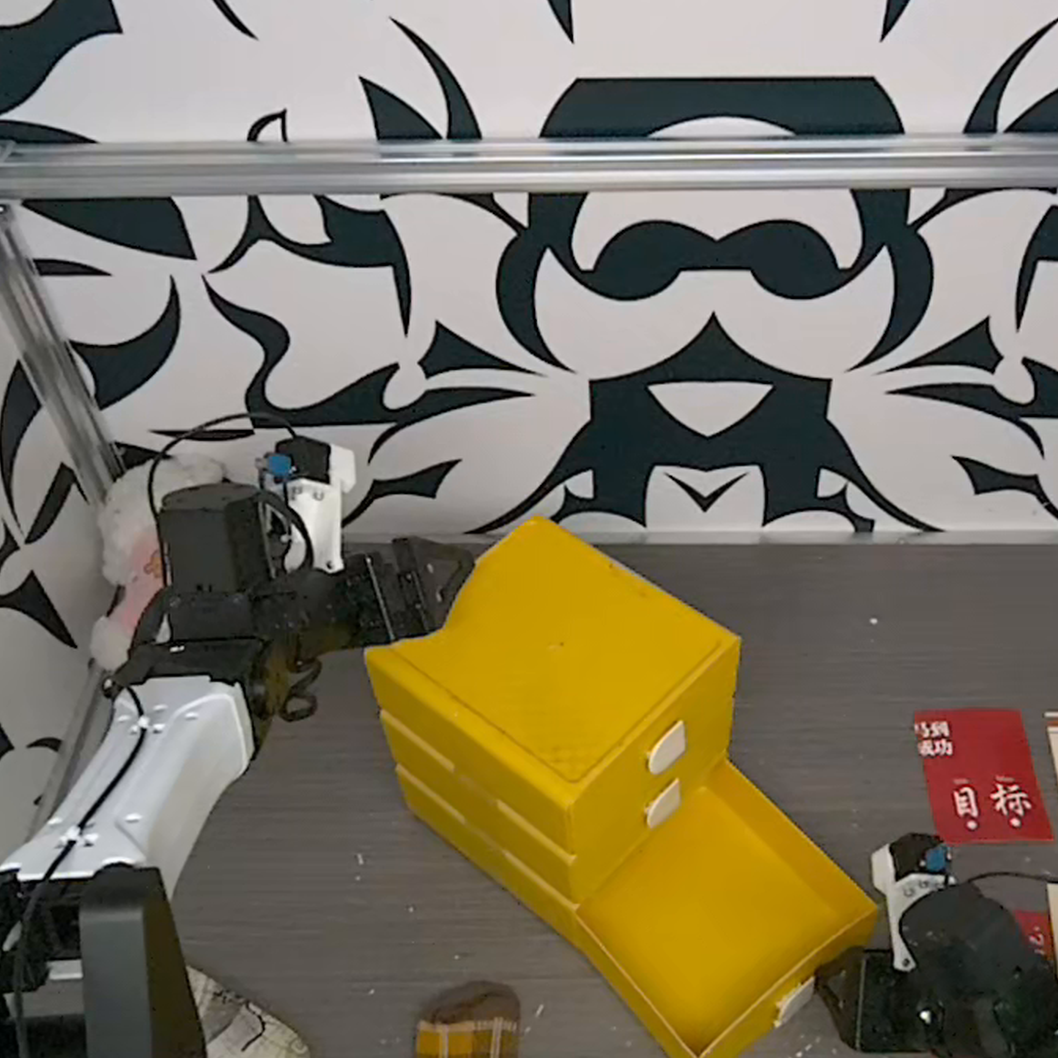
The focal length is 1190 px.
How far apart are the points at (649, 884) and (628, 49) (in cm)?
64.3
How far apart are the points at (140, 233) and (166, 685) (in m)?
0.544
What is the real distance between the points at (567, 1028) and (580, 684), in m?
0.276
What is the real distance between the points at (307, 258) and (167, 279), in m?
0.124
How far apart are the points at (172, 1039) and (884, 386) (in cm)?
87.1
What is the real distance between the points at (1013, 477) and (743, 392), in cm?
29.9
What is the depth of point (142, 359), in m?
1.094
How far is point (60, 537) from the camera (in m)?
1.110
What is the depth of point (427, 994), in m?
0.923
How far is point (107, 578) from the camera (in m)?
1.180
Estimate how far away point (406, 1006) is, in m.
0.919
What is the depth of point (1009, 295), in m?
1.069
